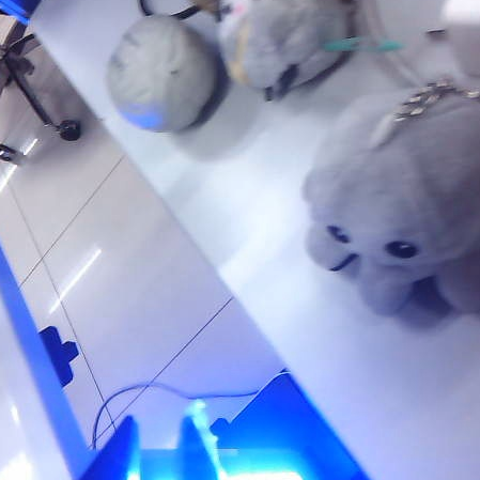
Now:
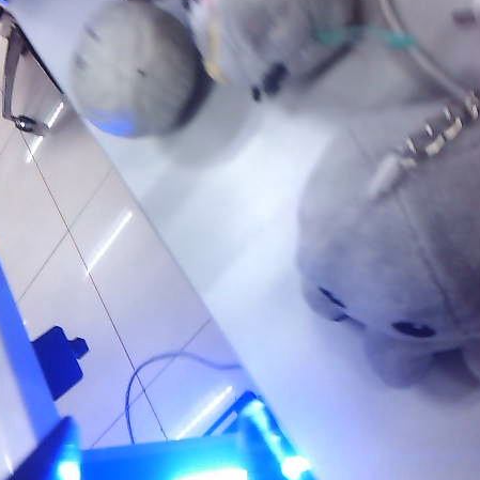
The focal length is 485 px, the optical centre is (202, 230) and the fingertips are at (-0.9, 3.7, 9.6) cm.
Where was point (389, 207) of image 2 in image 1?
[386, 152]
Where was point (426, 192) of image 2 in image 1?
[412, 141]
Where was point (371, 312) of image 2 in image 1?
[370, 236]
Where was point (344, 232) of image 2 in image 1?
[353, 174]
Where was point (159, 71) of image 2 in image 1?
[189, 72]
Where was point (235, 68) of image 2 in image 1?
[257, 69]
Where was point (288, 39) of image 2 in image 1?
[303, 44]
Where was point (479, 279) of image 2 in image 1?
[450, 201]
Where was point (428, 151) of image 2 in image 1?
[413, 113]
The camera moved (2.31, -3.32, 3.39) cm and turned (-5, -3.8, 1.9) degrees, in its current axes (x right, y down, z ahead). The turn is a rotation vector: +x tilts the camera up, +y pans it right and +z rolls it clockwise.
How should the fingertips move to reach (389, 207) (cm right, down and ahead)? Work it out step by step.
Same point in image 1: (386, 152)
Lens distortion: small
With the camera's turn undone = (386, 152) rotated by (5, 3.8, -1.9) degrees = (424, 98)
Disparity in y = 98 - 207 = -109 px
Pixels from centre = 98 - 230 = -132 px
Depth = (focal length * move down - pixels from centre * move ahead) / disparity = (485 * (-3.32) - (-132) * 3.39) / (-109) = (-1610.2 - (-447.48)) / (-109) = -1162.72 / (-109) = 10.7 cm
Right of the camera = (x - centre x) * depth / focal length = (389 - 202) * 10.7 / 485 = 4.1 cm
Down from the camera = (y - centre y) * depth / focal length = (207 - 230) * 10.7 / 485 = -0.5 cm
Offset = (right, down, depth) - fingertips = (4.1, -0.5, 10.7) - (-0.9, 3.7, 9.6) = (5.0, -4.2, 1.1) cm
Is that point where the fingertips would close? no
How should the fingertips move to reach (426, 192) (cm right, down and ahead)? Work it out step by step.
Same point in image 1: (412, 141)
Lens distortion: small
With the camera's turn undone = (412, 141) rotated by (5, 3.8, -1.9) degrees = (452, 85)
Disparity in y = 85 - 192 = -107 px
Pixels from centre = 85 - 230 = -145 px
Depth = (focal length * move down - pixels from centre * move ahead) / disparity = (485 * (-3.32) - (-145) * 3.39) / (-107) = (-1610.2 - (-491.55)) / (-107) = -1118.65 / (-107) = 10.5 cm
Right of the camera = (x - centre x) * depth / focal length = (426 - 202) * 10.5 / 485 = 4.8 cm
Down from the camera = (y - centre y) * depth / focal length = (192 - 230) * 10.5 / 485 = -0.8 cm
Offset = (right, down, depth) - fingertips = (4.8, -0.8, 10.5) - (-0.9, 3.7, 9.6) = (5.7, -4.5, 0.9) cm
Is that point where the fingertips would close? no
